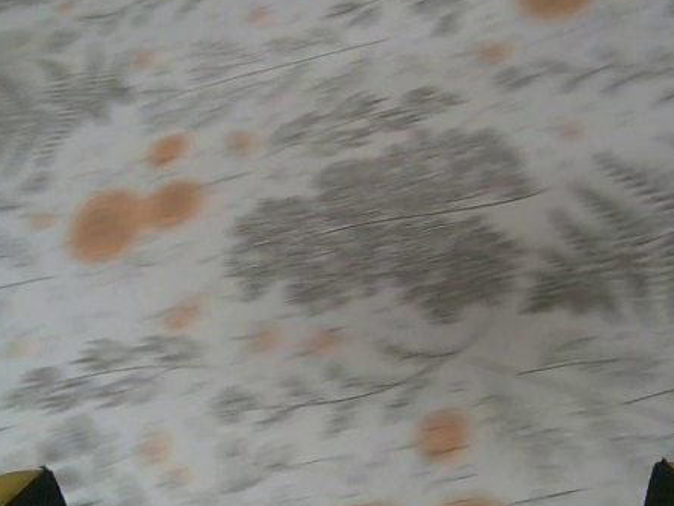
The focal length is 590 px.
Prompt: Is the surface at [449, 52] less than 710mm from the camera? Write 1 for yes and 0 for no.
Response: 1

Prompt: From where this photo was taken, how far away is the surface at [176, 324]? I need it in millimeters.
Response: It's 293mm away.

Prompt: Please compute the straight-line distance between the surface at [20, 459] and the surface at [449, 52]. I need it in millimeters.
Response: I get 304mm.

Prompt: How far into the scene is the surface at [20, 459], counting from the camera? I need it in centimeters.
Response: Looks like 27.9cm.

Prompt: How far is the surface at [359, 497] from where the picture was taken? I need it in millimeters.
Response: I'd say 238mm.

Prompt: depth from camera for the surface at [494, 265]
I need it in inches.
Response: Roughly 10.6in.

